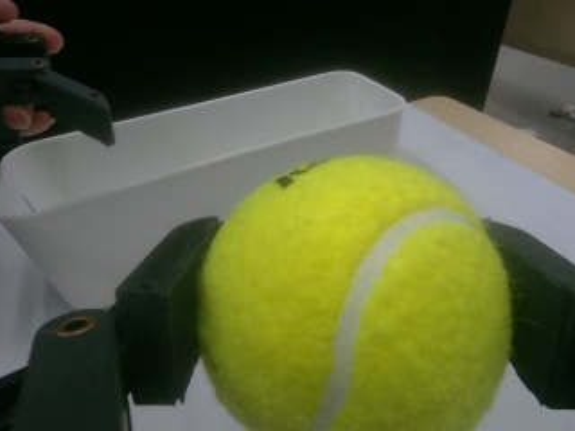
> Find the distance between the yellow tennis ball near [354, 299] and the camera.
The depth is 5.9 centimeters.
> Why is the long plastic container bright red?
It isn't red; it's white.
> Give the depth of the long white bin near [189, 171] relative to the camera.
About 24.3 centimeters.
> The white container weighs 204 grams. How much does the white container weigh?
The white container weighs 204 grams.
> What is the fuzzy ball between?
The two dark gripper jaws.
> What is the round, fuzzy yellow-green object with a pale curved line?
It is a tennis ball.
